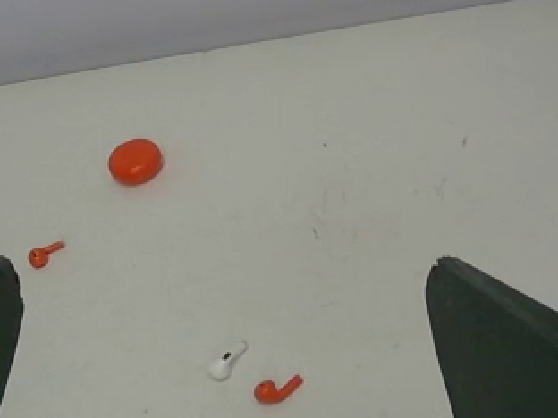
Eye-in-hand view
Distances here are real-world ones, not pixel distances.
Question: What is the direct line distance between the spot at [414, 213] and the spot at [414, 56]? Tell me briefly.
Answer: Close to 206 mm.

Question: What is the direct line distance between the spot at [433, 0] and the spot at [142, 267]? Tell me briefly.
Answer: Close to 419 mm.

Question: What is the direct line distance between the spot at [99, 320] and the spot at [405, 274]? Tell me briefly.
Answer: Close to 229 mm.

Question: Give me the range from the camera to the spot at [67, 368]. Tell me briefly.
Answer: Roughly 496 mm from the viewpoint.

Question: Give me the range from the camera to the spot at [414, 56]. Tell me briefly.
Answer: Roughly 678 mm.

